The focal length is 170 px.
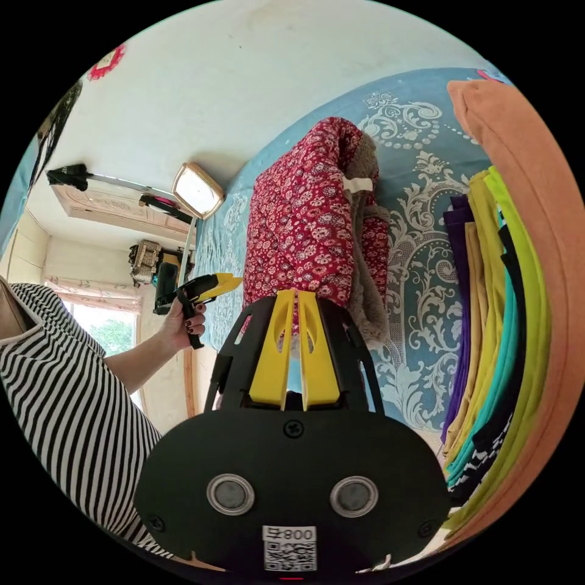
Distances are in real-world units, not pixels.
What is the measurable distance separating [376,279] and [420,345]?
0.368 ft

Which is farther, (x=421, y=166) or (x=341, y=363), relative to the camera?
(x=421, y=166)

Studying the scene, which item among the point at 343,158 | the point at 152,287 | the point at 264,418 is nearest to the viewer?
the point at 264,418

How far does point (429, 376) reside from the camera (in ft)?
0.57

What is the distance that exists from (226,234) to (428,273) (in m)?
0.78

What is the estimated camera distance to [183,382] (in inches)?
105.96

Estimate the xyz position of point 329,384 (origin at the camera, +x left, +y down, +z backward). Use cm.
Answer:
(-1.6, 3.6, -6.4)

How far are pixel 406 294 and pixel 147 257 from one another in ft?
8.63

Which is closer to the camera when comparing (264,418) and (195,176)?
(264,418)

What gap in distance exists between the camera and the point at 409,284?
215 millimetres

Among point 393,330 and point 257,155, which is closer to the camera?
point 393,330

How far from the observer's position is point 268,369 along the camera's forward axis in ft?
0.23

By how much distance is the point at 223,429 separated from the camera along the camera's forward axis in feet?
0.14

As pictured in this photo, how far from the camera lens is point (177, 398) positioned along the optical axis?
2.54 metres

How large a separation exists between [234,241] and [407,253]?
62.8 cm

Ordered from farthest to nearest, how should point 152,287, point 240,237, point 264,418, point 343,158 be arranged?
point 152,287
point 240,237
point 343,158
point 264,418

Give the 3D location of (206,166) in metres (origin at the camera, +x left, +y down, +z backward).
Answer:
(0.481, -0.741, -0.731)

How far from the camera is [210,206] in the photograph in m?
0.94

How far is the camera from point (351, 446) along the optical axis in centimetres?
3.9

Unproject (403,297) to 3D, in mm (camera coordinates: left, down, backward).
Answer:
(-163, 0, -220)

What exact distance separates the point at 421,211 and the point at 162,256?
8.971 feet

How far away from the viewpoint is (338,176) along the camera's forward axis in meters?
0.14

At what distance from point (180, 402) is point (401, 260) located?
3936 mm
